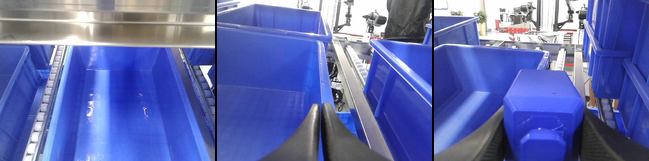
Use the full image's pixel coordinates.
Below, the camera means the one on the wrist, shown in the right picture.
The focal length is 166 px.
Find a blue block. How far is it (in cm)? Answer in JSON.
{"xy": [543, 114], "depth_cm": 8.0}
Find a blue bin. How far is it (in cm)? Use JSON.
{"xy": [464, 83], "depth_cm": 59.2}
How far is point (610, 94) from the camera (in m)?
0.538
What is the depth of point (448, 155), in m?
0.063
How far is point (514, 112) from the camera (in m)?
0.079
